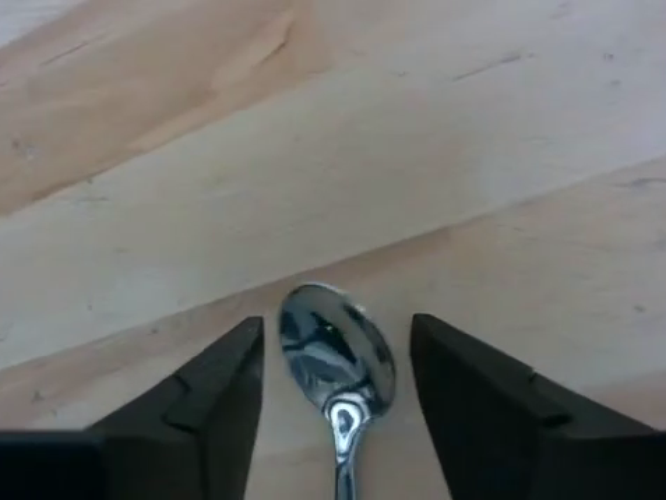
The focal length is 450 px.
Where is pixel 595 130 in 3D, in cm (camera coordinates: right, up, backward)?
(5.4, 2.5, -9.8)

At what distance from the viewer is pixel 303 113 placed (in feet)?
0.347

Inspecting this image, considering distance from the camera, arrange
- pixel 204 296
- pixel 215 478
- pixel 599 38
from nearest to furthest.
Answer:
1. pixel 215 478
2. pixel 599 38
3. pixel 204 296

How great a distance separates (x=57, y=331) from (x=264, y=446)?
0.223 ft

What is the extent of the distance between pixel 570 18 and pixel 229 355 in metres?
0.095

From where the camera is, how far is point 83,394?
0.413 ft

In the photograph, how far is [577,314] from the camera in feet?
0.338

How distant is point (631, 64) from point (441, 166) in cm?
4.1

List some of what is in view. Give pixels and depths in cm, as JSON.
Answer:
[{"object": "metal spoon", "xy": [334, 365], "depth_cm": 10.8}]

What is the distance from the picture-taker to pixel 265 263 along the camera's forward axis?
11.2cm

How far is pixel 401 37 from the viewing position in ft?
0.331

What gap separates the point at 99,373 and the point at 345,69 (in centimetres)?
10.6

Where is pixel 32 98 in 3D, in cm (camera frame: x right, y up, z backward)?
(-8.1, 4.1, -11.6)

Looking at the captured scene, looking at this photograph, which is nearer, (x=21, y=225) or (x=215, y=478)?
(x=215, y=478)

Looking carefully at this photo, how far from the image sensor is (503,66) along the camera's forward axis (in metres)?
0.099

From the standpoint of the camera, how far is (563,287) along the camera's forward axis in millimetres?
103

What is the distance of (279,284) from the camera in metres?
0.112

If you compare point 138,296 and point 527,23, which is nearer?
point 527,23
